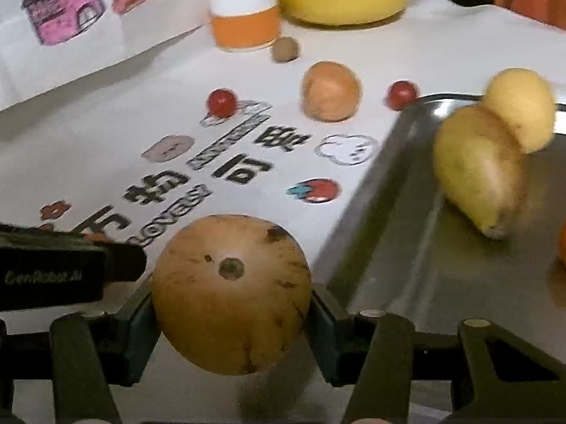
Q1. To make the centring error on the pear @ (477,155) worse, should the camera be rotated left or right?
a) left b) right
A1. a)

Q2. Sweeping your eyes left to right across the picture, which one do you see second, the tan round fruit @ (232,281) or the pear @ (477,155)?
a) the pear b) the tan round fruit
A2. a)

Q3. In a depth image where larger numbers mean farther from the camera, which would have the larger value, the tan round fruit @ (232,281) or the pear @ (477,155)?
a) the tan round fruit b) the pear
A3. b)

Q4. Consider two claims. First: the pear @ (477,155) is farther from the lens than the tan round fruit @ (232,281). Second: the tan round fruit @ (232,281) is farther from the lens than the pear @ (477,155). Which one is wrong, the first claim or the second claim?
a) the first claim b) the second claim
A4. b)

